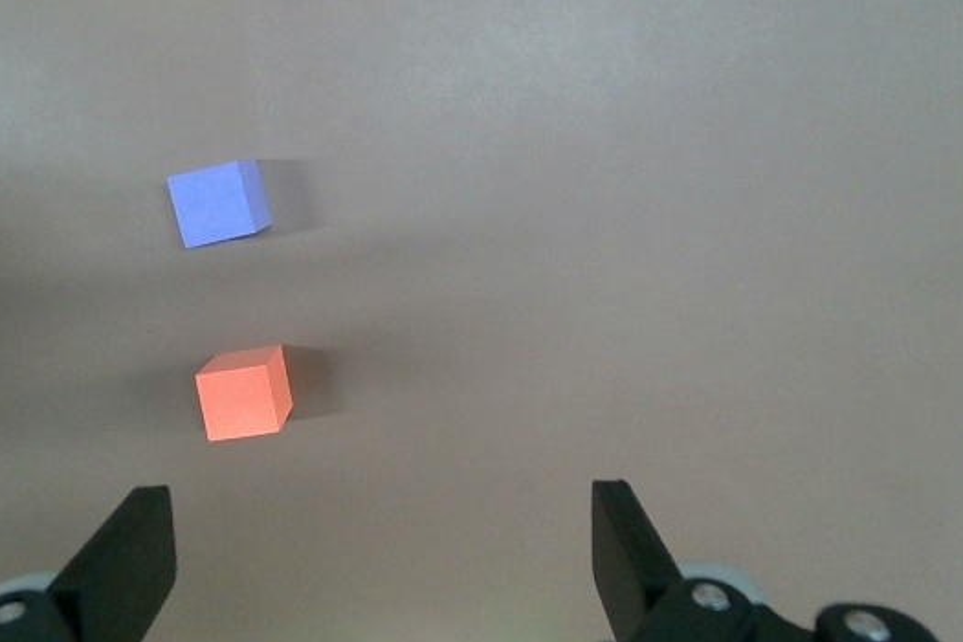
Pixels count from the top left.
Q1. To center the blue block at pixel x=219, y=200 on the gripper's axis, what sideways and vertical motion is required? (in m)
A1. Go 0.156 metres to the left and 0.040 metres up.

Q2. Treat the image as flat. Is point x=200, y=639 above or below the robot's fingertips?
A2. Point x=200, y=639 appears below the robot's fingertips in the image.

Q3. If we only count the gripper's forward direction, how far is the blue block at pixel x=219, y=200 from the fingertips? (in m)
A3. About 0.418 metres, forward only.

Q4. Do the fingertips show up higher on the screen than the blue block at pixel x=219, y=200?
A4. No.

